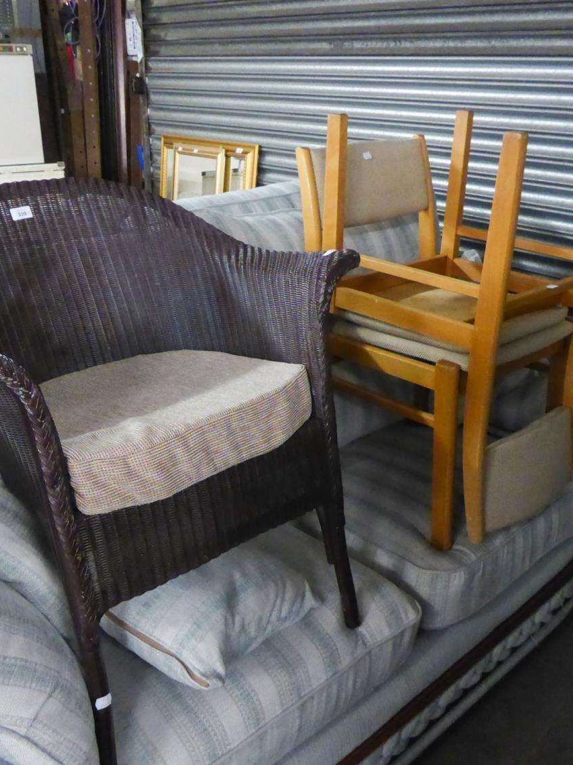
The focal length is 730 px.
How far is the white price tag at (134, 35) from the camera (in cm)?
346.7
